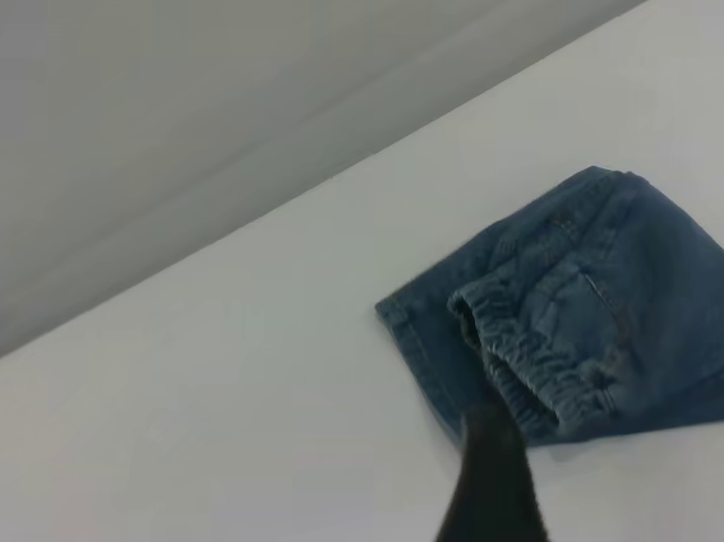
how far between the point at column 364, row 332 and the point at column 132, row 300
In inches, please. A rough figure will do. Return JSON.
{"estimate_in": 9}
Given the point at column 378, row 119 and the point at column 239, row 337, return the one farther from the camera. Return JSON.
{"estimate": "point at column 378, row 119"}
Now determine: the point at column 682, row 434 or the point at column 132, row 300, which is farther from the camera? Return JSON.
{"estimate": "point at column 132, row 300"}
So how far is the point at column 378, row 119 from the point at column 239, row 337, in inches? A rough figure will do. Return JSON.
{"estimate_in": 13}
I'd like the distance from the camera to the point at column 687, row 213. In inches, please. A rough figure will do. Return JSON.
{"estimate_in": 28}
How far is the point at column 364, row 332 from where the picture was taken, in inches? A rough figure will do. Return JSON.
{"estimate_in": 28}
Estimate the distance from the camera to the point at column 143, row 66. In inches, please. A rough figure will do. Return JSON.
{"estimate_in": 27}
